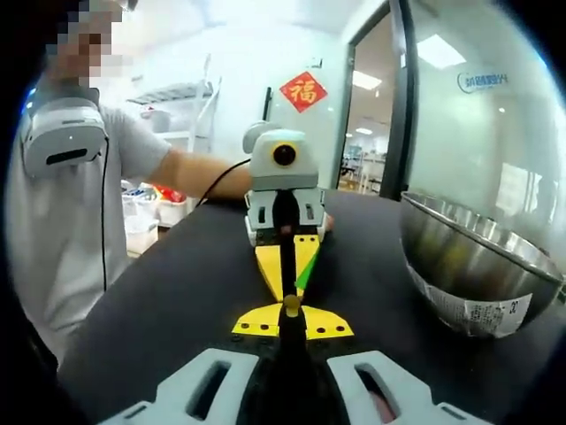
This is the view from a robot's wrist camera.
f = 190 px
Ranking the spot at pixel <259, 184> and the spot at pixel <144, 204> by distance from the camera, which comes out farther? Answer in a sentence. Checking the spot at pixel <259, 184> against the spot at pixel <144, 204>, the farther from the camera turns out to be the spot at pixel <144, 204>.
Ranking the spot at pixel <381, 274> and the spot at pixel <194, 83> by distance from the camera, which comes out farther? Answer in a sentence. Checking the spot at pixel <381, 274> against the spot at pixel <194, 83>, the farther from the camera turns out to be the spot at pixel <194, 83>.
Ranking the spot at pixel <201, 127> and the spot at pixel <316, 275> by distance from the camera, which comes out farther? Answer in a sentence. Checking the spot at pixel <201, 127> against the spot at pixel <316, 275>, the farther from the camera turns out to be the spot at pixel <201, 127>.
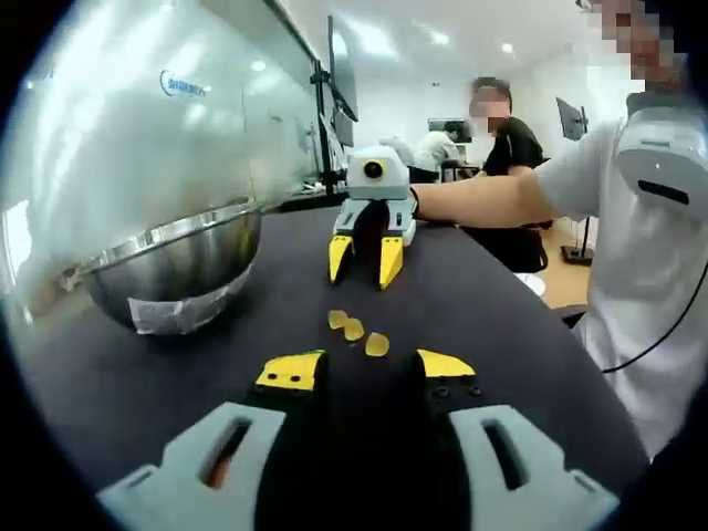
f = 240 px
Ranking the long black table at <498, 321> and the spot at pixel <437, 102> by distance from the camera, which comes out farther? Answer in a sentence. Checking the long black table at <498, 321> against the spot at pixel <437, 102>, the farther from the camera turns out to be the spot at pixel <437, 102>.
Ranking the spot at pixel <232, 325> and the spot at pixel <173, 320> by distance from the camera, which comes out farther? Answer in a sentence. Checking the spot at pixel <232, 325> against the spot at pixel <173, 320>, the farther from the camera turns out to be the spot at pixel <232, 325>.
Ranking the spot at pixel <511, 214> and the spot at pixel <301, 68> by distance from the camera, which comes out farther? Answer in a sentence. Checking the spot at pixel <511, 214> against the spot at pixel <301, 68>, the farther from the camera turns out to be the spot at pixel <301, 68>.
